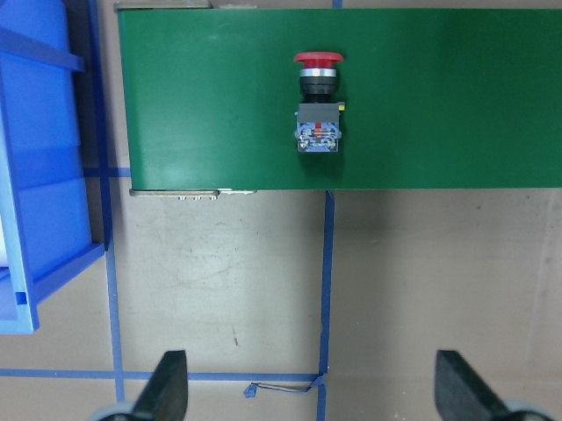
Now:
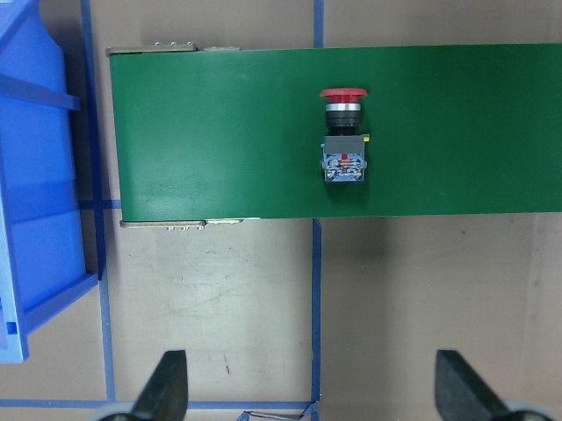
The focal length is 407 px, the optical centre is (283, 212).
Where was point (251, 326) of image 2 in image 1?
[260, 299]
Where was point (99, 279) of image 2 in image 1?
[106, 249]
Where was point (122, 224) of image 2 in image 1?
[132, 193]
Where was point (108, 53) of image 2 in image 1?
[116, 9]
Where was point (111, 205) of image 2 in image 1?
[118, 173]
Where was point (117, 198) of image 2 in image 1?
[124, 166]
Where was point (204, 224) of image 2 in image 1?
[217, 195]
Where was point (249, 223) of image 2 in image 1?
[262, 194]
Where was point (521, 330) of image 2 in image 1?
[530, 306]
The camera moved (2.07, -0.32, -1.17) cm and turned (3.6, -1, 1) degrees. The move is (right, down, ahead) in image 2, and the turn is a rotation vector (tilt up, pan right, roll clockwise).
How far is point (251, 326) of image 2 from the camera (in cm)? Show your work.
Same point in image 1: (260, 299)
Lens distortion: small
Corrected for the turn = (260, 299) rotated by (-3.6, 1, -1) degrees = (269, 326)
Disparity in x = 269 - 251 = 18 px
Pixels from centre = 269 - 283 = -14 px
Depth = (focal length * move right - pixels from centre * move ahead) / disparity = (407 * 2.07 - (-14) * (-1.17)) / 18 = (842.49 - 16.38) / 18 = 826.11 / 18 = 45.9 cm
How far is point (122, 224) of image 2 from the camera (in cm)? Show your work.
Same point in image 1: (132, 193)
Lens distortion: small
Corrected for the turn = (132, 193) rotated by (-3.6, 1, -1) degrees = (140, 221)
Disparity in x = 140 - 122 = 18 px
Pixels from centre = 140 - 283 = -143 px
Depth = (focal length * move right - pixels from centre * move ahead) / disparity = (407 * 2.07 - (-143) * (-1.17)) / 18 = (842.49 - 167.31) / 18 = 675.18 / 18 = 37.5 cm
